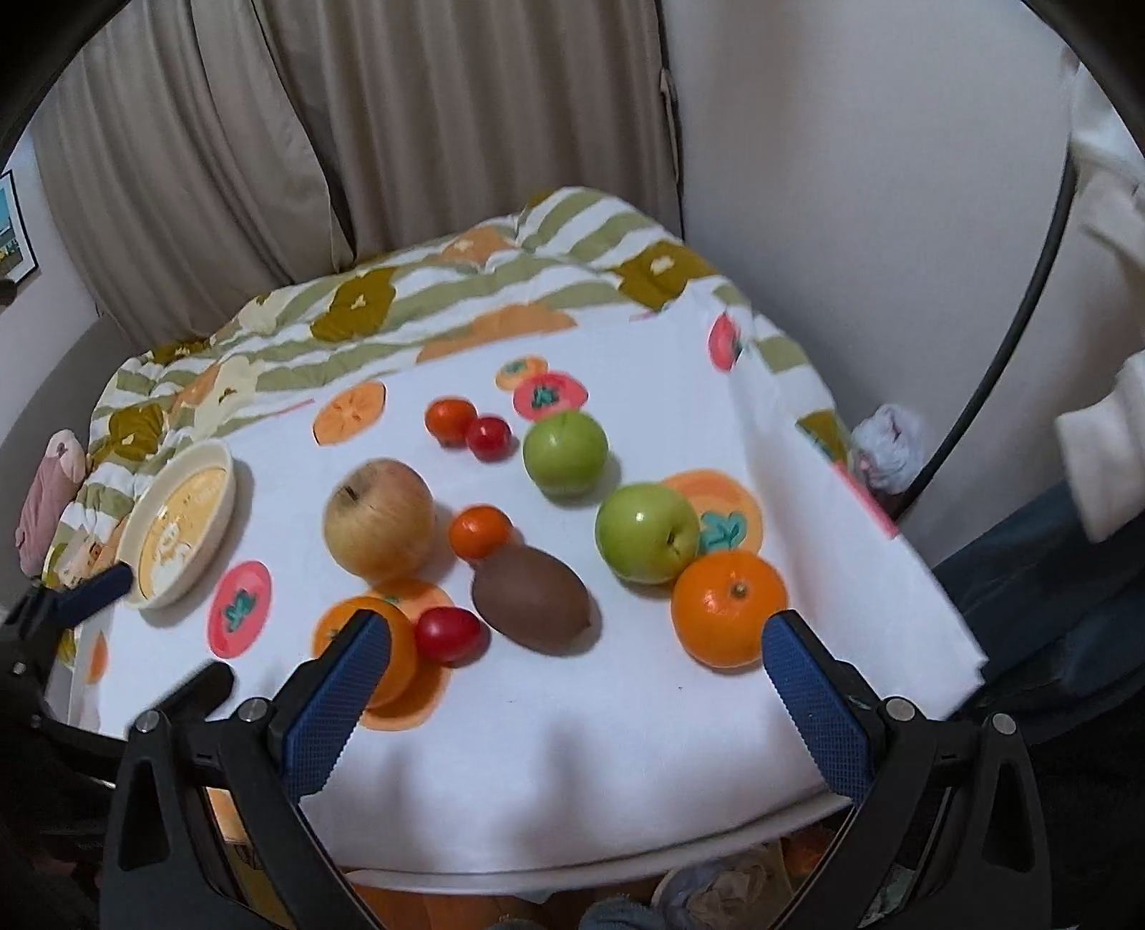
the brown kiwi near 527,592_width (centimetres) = 6.4
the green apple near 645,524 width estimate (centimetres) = 5.3
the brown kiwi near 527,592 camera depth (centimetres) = 20.8
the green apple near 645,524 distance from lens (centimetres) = 21.0
